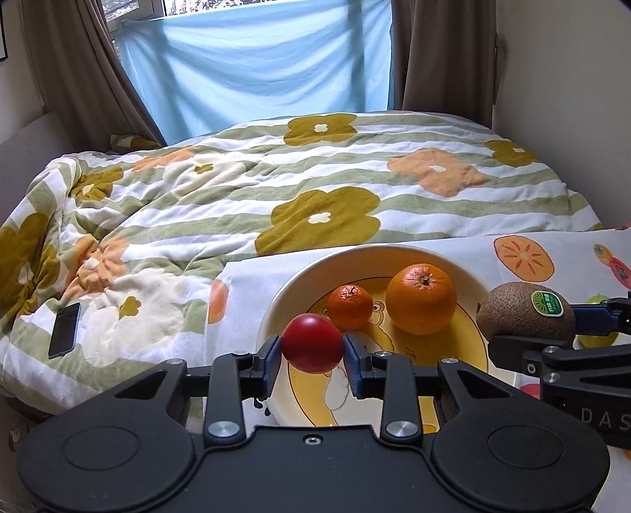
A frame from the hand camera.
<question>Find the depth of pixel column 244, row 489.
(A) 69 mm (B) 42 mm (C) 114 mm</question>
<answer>(B) 42 mm</answer>
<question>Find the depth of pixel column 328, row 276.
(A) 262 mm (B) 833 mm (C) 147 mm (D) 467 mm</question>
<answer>(A) 262 mm</answer>
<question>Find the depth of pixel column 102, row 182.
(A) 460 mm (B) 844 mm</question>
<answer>(B) 844 mm</answer>
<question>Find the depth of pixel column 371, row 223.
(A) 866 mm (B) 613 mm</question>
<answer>(B) 613 mm</answer>
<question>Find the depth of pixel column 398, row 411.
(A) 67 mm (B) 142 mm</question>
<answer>(A) 67 mm</answer>
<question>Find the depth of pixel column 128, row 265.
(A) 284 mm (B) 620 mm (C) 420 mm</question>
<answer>(B) 620 mm</answer>
